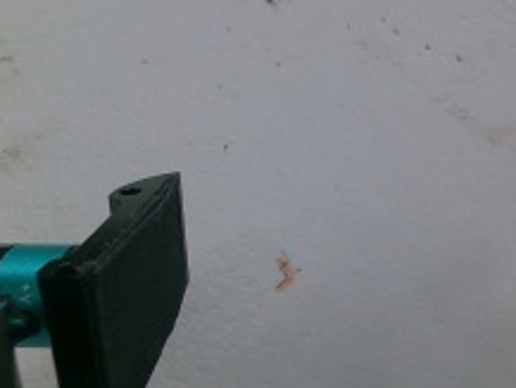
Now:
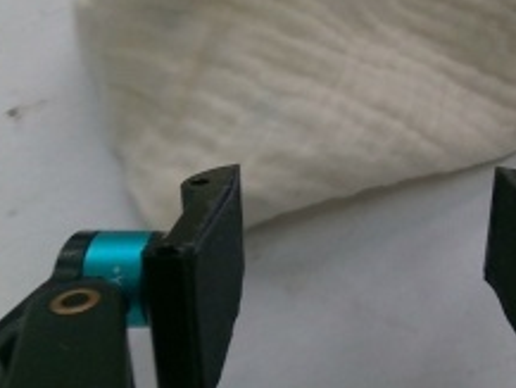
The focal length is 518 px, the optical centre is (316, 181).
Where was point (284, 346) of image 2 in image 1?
[485, 177]
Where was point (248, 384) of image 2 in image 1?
[458, 196]
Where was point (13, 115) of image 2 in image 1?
[268, 3]
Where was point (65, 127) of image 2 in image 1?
[308, 16]
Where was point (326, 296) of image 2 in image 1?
out of view
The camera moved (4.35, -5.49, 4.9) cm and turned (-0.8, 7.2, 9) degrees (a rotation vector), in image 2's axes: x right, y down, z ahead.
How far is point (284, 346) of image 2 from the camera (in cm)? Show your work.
In image 1: (485, 177)
Lens distortion: small
Corrected for the turn = (485, 177) rotated by (0.8, -7.2, -9) degrees = (413, 149)
Shift in y = 149 − 346 = -197 px
Pixels from centre = 149 − 181 = -32 px
Depth = (focal length × move down − pixels from centre × move ahead) / shift = (518 × (-5.49) − (-32) × 4.9) / (-197) = (-2843.82 − (-156.8)) / (-197) = -2687.02 / (-197) = 13.6 cm
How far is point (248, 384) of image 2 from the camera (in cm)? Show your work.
In image 1: (458, 196)
Lens distortion: small
Corrected for the turn = (458, 196) rotated by (0.8, -7.2, -9) degrees = (390, 172)
Shift in y = 172 − 384 = -212 px
Pixels from centre = 172 − 181 = -9 px
Depth = (focal length × move down − pixels from centre × move ahead) / shift = (518 × (-5.49) − (-9) × 4.9) / (-212) = (-2843.82 − (-44.1)) / (-212) = -2799.72 / (-212) = 13.2 cm
